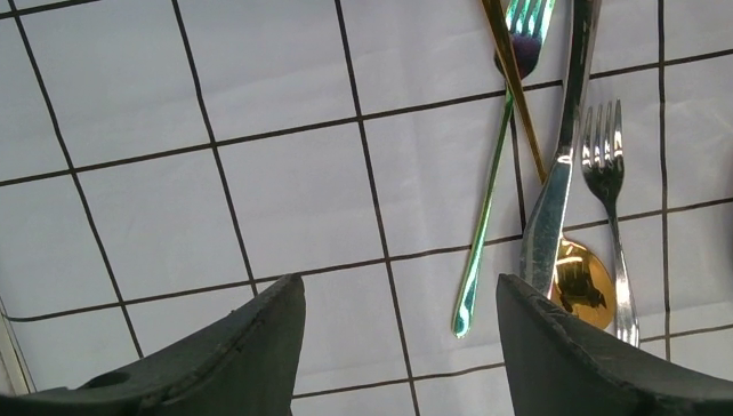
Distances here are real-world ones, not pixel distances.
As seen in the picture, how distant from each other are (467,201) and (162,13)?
0.189 metres

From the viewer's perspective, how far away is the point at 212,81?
27.1cm

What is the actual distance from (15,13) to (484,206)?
26.6cm

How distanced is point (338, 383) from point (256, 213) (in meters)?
0.121

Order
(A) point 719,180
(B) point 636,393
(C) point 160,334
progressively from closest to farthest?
(B) point 636,393 → (A) point 719,180 → (C) point 160,334

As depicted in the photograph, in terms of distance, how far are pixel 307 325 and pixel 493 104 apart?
17.1 centimetres

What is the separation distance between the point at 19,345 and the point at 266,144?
0.683ft

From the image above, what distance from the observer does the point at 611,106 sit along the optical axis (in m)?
0.257

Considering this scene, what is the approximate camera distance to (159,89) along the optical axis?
0.898 feet

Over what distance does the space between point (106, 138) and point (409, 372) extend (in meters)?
0.223

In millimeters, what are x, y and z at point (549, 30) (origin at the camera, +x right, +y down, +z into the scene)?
(96, -92, 251)

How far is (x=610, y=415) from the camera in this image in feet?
0.208

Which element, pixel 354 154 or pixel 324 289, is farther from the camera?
pixel 324 289

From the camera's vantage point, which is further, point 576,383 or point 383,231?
point 383,231

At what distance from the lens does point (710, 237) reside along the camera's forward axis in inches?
10.70

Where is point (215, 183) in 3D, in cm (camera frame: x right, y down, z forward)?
(-8.5, -1.4, 28.5)

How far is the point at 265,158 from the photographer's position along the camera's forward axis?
279mm

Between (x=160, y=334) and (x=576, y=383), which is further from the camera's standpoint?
(x=160, y=334)

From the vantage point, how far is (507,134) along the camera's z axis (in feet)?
0.873

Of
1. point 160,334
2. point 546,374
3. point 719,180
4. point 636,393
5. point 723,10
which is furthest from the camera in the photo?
point 160,334

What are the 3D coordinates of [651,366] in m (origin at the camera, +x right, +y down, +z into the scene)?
(0.046, 0.025, 0.074)

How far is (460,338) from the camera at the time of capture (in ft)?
0.985

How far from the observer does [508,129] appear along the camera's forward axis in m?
0.265
